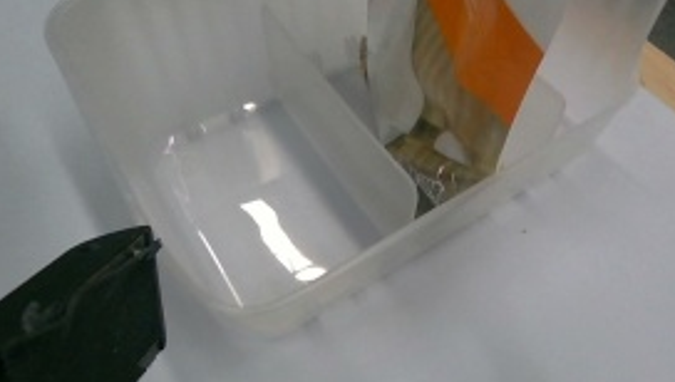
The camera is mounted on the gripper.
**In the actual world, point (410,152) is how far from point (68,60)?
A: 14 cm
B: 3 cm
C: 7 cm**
A: 14 cm

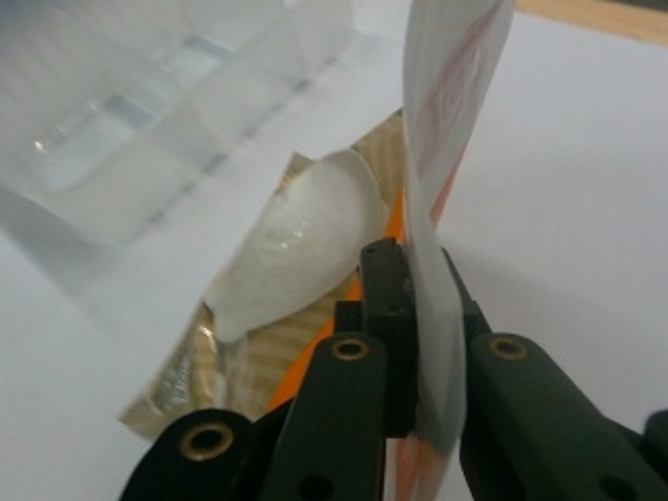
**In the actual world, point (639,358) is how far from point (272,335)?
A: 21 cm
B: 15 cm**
B: 15 cm

